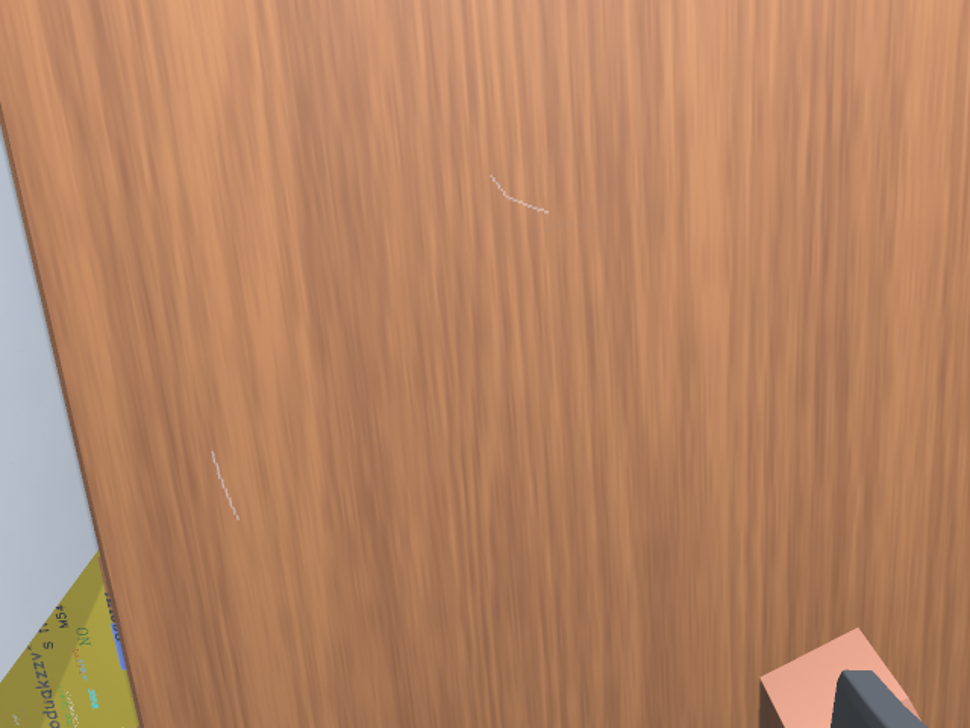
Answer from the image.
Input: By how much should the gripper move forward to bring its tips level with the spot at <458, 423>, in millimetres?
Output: Close to 103 mm.
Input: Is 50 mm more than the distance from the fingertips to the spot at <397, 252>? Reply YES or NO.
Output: NO.
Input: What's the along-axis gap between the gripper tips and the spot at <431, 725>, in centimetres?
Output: The spot at <431, 725> is 10.1 cm ahead.
